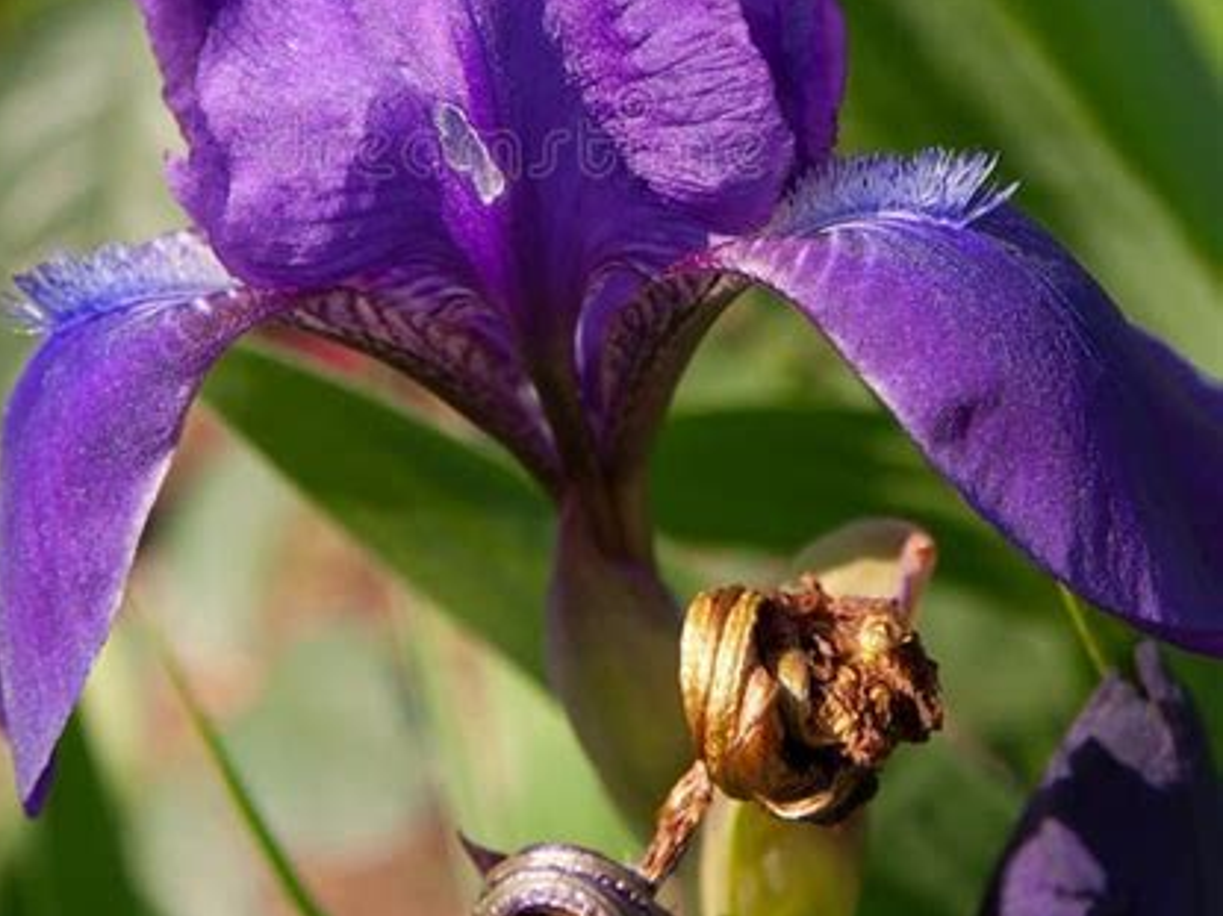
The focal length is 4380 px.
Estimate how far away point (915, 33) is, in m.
0.409
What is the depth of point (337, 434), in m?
0.362
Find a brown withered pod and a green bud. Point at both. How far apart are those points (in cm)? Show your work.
Brown withered pod: pixel (803, 693), depth ≈ 29.3 cm
Green bud: pixel (773, 902), depth ≈ 31.8 cm
Offset in the image plane ≈ 1.9 cm
Depth offset = 31.8 - 29.3 = 2.5 cm
Distance = sqrt(offset in the image plane^2 + depth offset^2) = sqrt(1.9^2 + 2.5^2) = 3.1 cm
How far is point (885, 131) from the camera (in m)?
0.400
